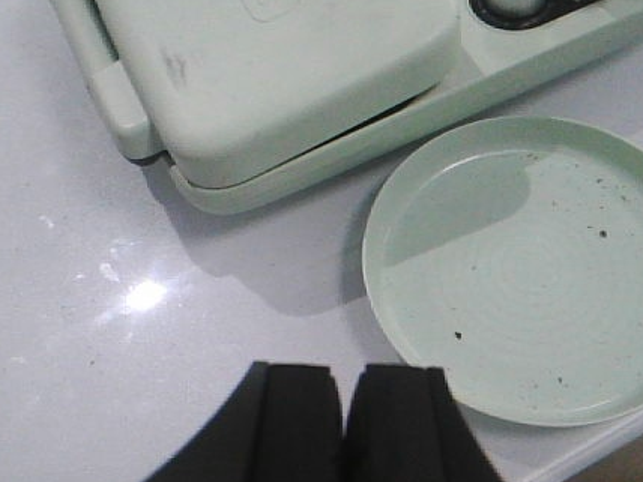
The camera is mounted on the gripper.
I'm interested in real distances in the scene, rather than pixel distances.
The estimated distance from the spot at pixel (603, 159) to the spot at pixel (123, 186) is 28.6 centimetres.
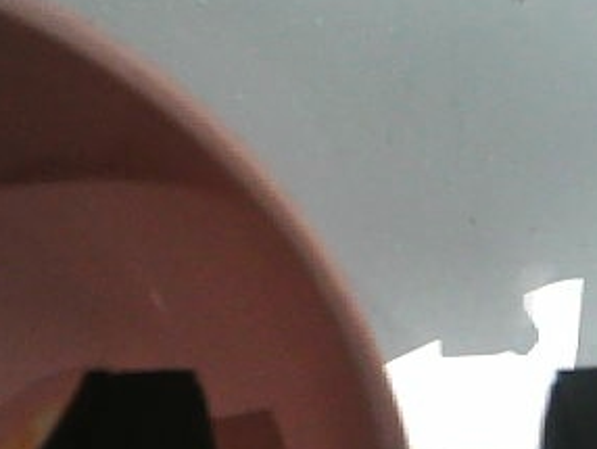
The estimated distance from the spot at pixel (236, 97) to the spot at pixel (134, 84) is 1.6 centimetres.
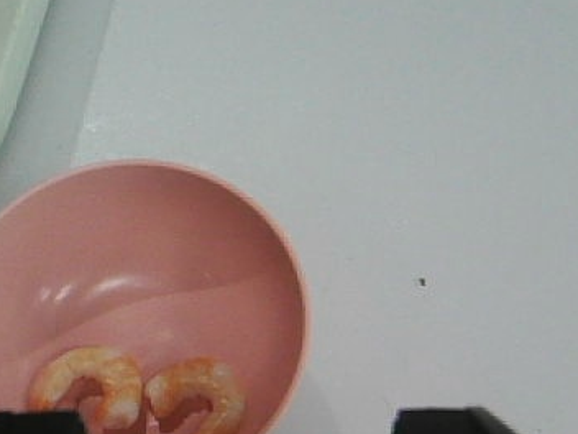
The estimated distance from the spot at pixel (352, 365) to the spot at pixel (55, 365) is 12.6 centimetres.
